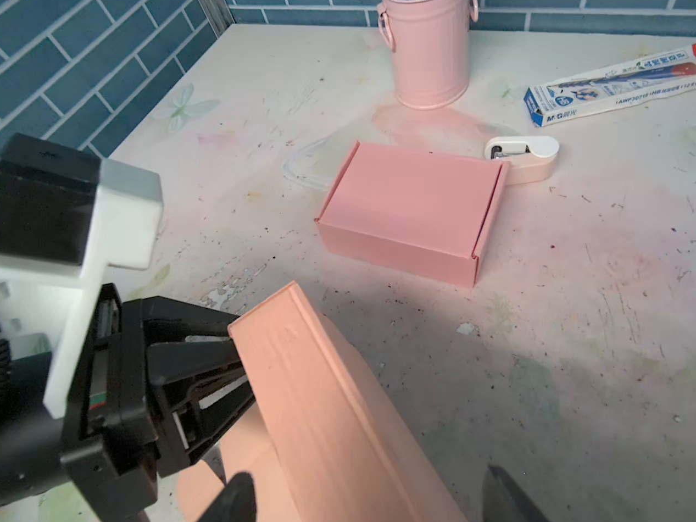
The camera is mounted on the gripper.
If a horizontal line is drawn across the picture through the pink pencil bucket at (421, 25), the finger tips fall below it.
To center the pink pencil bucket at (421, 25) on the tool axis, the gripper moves 65 millimeters to the right and 130 millimeters up.
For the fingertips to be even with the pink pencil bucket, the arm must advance 382 millimeters.
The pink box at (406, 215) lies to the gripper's right.
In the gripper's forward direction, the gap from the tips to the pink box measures 253 millimeters.
